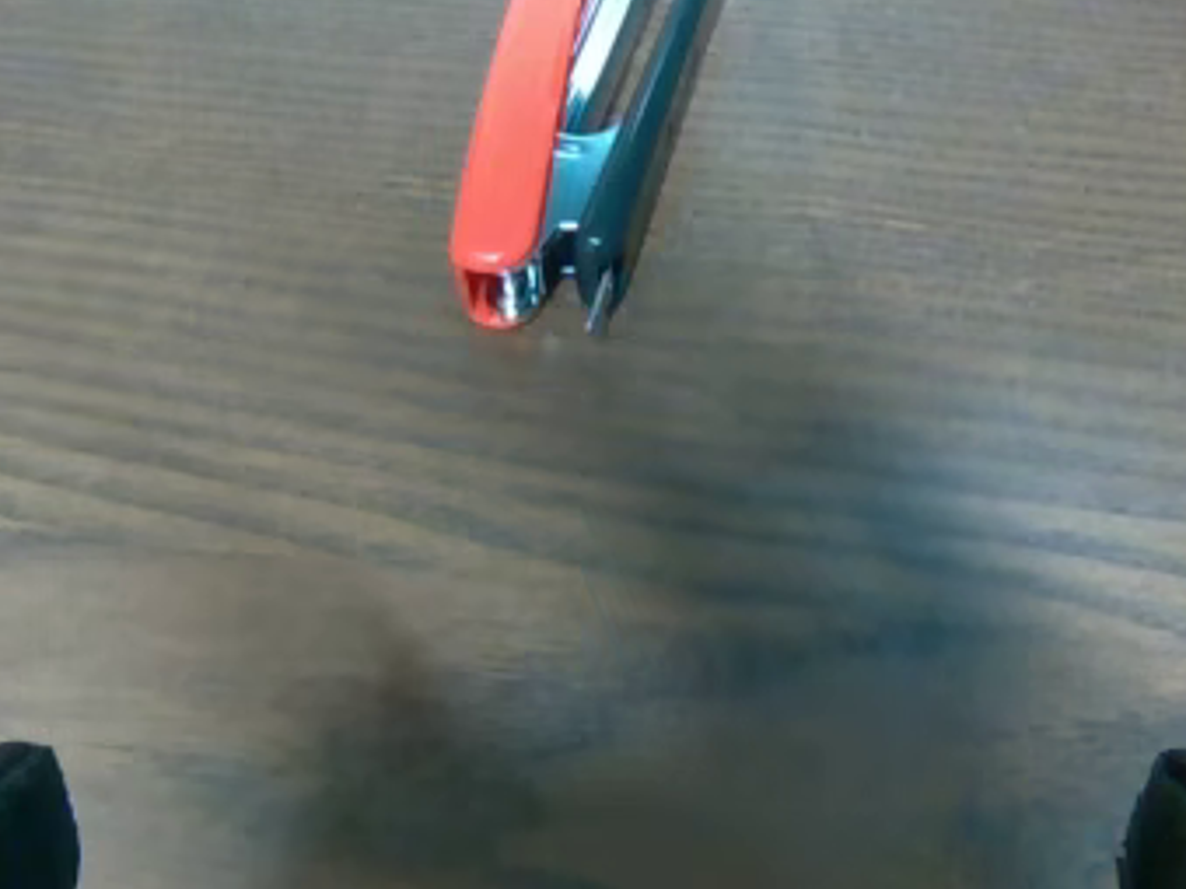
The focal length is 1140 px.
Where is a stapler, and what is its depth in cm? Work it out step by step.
Location: (561, 162)
Edge pixels: (487, 82), (671, 141)
Size in the image = √((671 − 487)² + (141 − 82)²) = 193 px
Real size ≈ 3.7 cm
Distance from the camera = focal length × real size / size in the image = 1140 × 3.7 / 193 = 21.9 cm
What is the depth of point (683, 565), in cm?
18.7
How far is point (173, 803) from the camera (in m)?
0.173
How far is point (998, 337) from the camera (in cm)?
20.4
